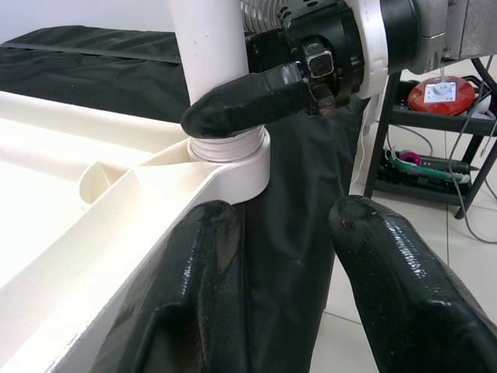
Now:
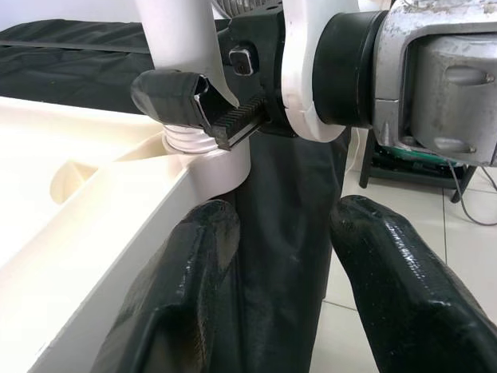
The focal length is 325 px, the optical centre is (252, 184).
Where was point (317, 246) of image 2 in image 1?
[322, 251]
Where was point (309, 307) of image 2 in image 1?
[313, 310]
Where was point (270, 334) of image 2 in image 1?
[274, 334]
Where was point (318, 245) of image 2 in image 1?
[322, 250]
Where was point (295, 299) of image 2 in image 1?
[299, 302]
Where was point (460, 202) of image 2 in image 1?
[464, 219]
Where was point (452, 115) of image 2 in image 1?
moved
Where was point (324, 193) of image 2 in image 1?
[330, 203]
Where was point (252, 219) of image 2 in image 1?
[260, 224]
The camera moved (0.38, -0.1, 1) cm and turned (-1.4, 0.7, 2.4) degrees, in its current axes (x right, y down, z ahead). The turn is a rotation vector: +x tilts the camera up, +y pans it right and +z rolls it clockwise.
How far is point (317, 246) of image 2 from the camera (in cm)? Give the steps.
Same point in image 1: (322, 251)
Lens distortion: small
With the camera's turn undone = (322, 251) rotated by (1.4, -0.7, -2.4) degrees = (320, 240)
Parallax in y = 240 - 246 = -6 px, too small to triangulate
Depth ≈ 19.3 cm
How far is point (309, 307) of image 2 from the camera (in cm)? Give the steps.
Same point in image 1: (313, 310)
Lens distortion: small
With the camera's turn undone = (313, 310) rotated by (1.4, -0.7, -2.4) degrees = (313, 298)
Parallax in y = 298 - 307 = -9 px, too small to triangulate
Depth ≈ 16.8 cm
